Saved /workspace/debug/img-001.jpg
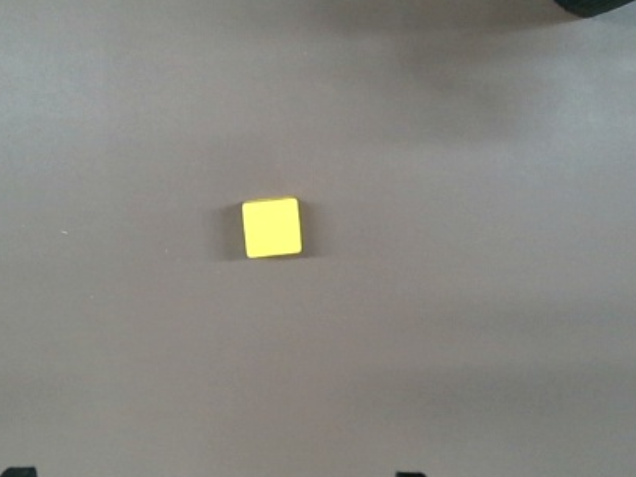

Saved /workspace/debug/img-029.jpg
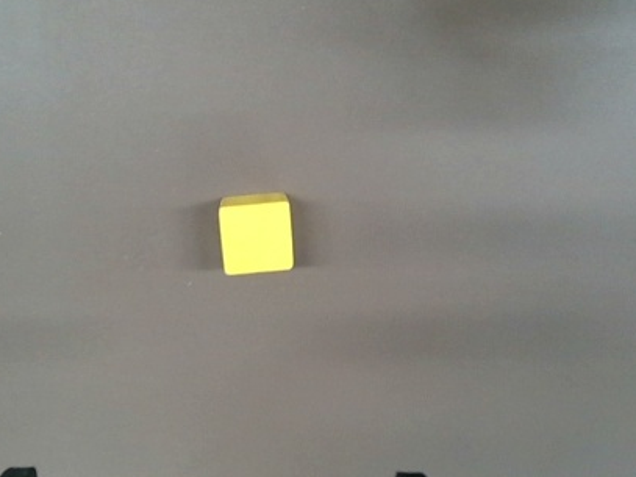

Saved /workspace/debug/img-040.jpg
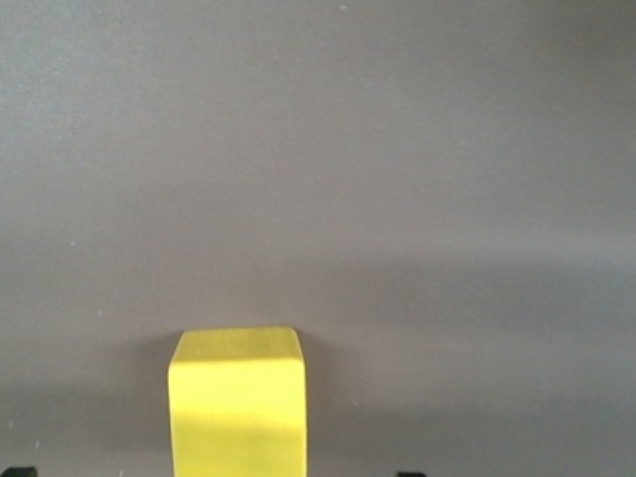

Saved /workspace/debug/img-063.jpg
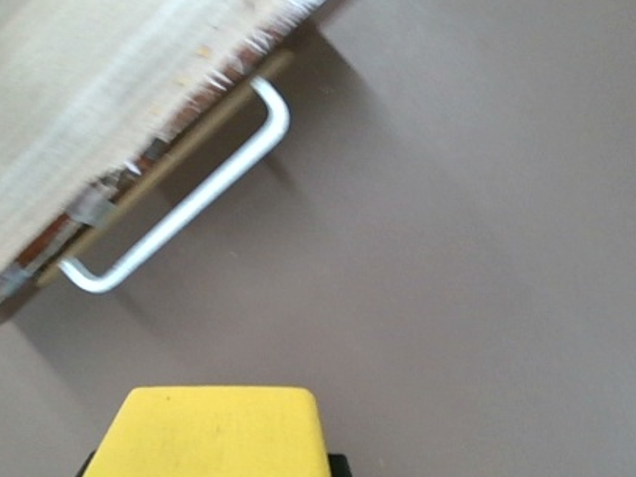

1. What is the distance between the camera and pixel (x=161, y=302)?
About 50.2 cm
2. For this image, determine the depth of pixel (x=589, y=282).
About 48.1 cm
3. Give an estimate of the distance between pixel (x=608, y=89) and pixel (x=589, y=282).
About 14.4 cm
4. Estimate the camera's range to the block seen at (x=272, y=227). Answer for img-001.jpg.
About 54.1 cm
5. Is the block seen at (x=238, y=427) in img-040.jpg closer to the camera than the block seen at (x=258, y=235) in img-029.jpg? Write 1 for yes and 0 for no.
1
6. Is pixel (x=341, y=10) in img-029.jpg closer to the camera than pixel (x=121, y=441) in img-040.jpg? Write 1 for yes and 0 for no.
0
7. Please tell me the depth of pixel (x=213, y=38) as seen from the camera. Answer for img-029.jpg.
About 43.6 cm
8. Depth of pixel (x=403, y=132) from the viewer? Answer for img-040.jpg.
About 25.7 cm
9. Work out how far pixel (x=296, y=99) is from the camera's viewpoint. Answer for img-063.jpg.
About 48.8 cm
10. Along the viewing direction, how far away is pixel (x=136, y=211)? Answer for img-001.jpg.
About 57.6 cm
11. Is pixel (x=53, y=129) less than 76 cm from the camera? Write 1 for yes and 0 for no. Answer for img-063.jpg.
1
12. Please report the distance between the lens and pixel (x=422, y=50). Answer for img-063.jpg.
About 48.0 cm
